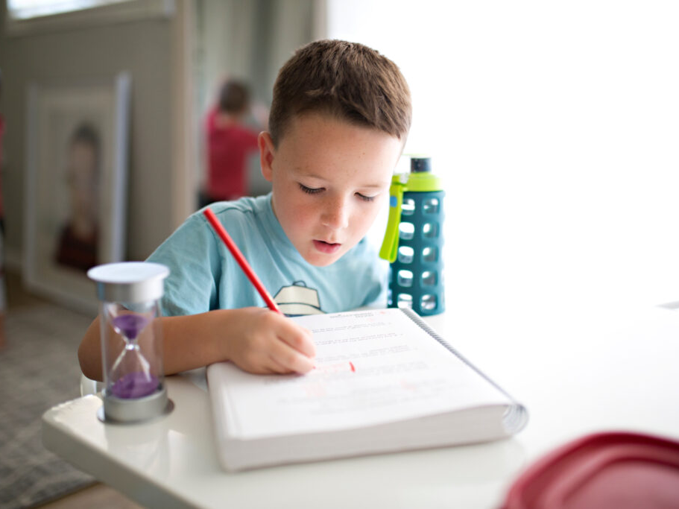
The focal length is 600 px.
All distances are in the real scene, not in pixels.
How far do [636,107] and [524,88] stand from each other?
271 mm

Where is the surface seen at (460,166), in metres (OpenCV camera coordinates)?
(0.33, -0.24, 1.62)

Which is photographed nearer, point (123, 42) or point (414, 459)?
point (414, 459)

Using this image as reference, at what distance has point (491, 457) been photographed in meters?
0.50

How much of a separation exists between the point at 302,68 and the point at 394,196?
0.74 feet

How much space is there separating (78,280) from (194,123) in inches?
41.8

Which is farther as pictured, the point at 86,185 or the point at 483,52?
the point at 86,185

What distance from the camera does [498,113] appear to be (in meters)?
1.55

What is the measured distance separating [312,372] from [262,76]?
1.73m

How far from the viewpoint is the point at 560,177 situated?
1473mm

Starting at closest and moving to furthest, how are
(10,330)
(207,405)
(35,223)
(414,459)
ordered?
(414,459) < (207,405) < (10,330) < (35,223)

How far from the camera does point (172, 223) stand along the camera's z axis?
2.54 metres

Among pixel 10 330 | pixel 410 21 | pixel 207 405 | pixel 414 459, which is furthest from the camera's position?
pixel 10 330

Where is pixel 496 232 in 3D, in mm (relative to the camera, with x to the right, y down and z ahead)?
(423, -58, 1605)

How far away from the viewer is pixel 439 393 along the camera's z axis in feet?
1.75

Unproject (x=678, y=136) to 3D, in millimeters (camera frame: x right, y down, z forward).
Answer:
(742, -259, 1305)

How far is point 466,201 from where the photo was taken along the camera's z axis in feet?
5.36

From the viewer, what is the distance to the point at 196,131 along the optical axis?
237 cm

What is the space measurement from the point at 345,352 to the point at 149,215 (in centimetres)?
228

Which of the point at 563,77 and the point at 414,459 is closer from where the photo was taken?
the point at 414,459

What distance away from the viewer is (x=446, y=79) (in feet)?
5.38

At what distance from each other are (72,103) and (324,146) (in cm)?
257

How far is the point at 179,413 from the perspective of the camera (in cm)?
56
